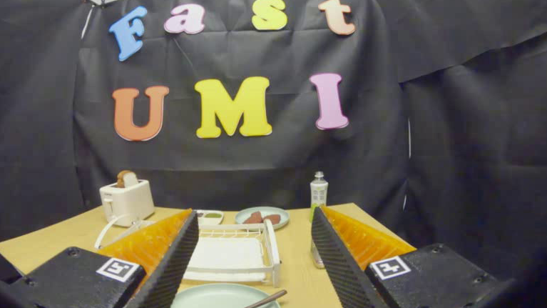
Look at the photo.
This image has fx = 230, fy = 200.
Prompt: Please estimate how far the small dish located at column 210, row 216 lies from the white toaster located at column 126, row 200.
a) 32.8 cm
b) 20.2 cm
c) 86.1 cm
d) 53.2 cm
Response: a

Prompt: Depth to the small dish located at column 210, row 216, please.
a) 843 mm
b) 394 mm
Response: a

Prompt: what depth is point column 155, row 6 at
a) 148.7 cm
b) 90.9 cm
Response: b

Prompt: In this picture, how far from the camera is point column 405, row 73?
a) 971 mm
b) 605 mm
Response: a

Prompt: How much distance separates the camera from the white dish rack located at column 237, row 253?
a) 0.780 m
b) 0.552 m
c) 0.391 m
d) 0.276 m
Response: b

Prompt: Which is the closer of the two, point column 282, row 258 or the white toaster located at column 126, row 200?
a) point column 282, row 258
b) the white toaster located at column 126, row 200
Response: a

